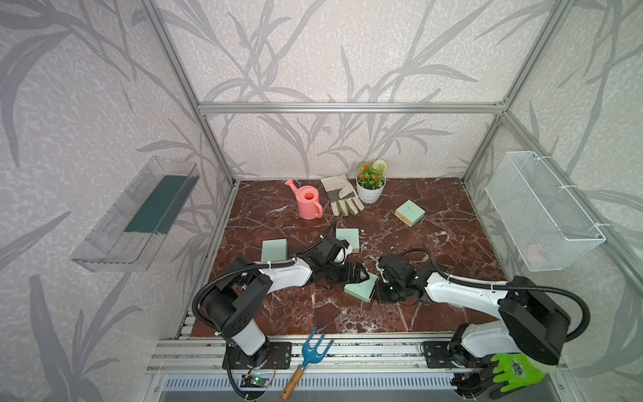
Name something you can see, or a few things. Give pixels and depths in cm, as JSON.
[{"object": "grey work gloves", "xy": [344, 202], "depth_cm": 113.0}, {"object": "pink watering can", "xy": [309, 207], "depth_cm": 102.3}, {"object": "potted plant white pot", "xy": [371, 180], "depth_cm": 102.4}]
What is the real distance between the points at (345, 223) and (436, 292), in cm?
53.5
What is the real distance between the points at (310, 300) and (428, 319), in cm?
40.1
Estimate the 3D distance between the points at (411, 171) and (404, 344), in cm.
78.3
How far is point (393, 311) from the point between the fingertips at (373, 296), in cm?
7.9
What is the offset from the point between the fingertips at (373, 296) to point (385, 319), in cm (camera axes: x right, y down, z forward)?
3.5, 6.3, -3.5
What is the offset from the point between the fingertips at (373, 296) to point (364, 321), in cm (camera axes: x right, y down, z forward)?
-3.6, 6.7, -4.1
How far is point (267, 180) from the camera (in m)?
1.255
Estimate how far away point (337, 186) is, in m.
1.205
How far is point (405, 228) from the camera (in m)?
1.055
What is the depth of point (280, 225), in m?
1.064
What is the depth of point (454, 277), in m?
0.569
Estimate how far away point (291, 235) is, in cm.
103.0
